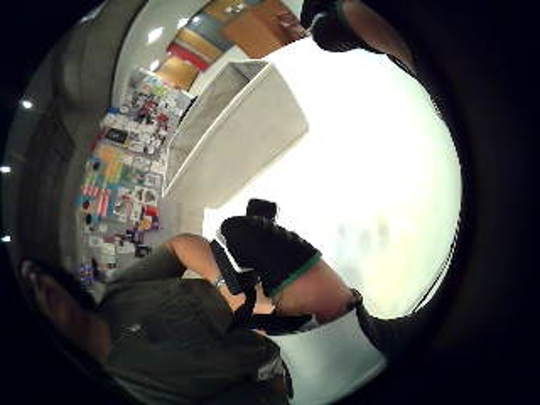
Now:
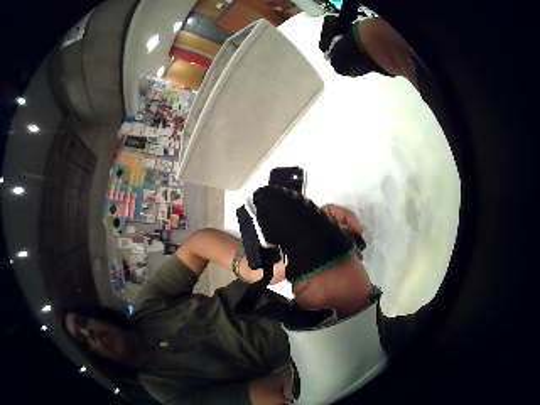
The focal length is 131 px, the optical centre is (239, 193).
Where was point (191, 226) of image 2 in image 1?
[164, 229]
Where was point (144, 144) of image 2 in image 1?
[125, 138]
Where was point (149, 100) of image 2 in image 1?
[137, 93]
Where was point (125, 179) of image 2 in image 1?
[101, 174]
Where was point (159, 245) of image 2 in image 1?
[130, 247]
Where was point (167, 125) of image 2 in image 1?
[151, 122]
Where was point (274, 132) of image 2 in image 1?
[259, 163]
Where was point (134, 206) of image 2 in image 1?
[107, 204]
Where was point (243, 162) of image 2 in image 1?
[228, 186]
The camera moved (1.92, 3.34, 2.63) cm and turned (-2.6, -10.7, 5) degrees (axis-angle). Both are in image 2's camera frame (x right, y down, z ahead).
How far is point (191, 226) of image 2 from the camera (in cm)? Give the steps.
Same point in image 1: (164, 229)
Lens distortion: too large to triangulate
Depth ≈ 217.3 cm
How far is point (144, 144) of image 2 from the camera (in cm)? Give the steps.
Same point in image 1: (125, 138)
Lens distortion: too large to triangulate
Depth ≈ 191.9 cm
